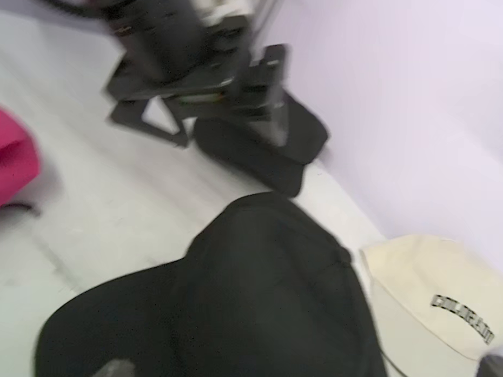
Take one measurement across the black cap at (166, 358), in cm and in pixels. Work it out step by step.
True size ≈ 20.8 cm
Endpoints: (35, 372), (375, 337)
Size in the image = √((375 - 35)² + (372 - 337)²) = 342 px
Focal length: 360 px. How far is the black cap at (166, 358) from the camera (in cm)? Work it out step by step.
Depth = focal length × true size / size in the image = 360 × 20.8 / 342 = 21.9 cm
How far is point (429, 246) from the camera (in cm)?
48.5
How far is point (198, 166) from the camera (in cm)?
45.4
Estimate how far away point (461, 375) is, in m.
0.403
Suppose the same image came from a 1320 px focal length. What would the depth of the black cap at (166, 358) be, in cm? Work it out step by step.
Depth = focal length × true size / size in the image = 1320 × 20.8 / 342 = 80.3 cm
